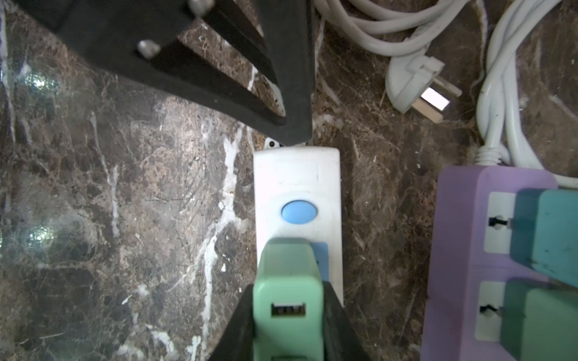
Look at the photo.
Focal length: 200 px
What's the lateral misalignment of the round blue switch relative to the jaws?
Answer:
Right: 0.007 meters
how much further does the gripper need to advance to be level with the round blue switch
Answer:
About 0.033 meters
How far laterally do the gripper fingers have to travel to be aligned with the white power strip?
Answer:
Right: 0.006 meters
Quick sanity check: is the green plug closer than 0.05 meters to the end effector tips? (yes/no)
Answer:
Yes
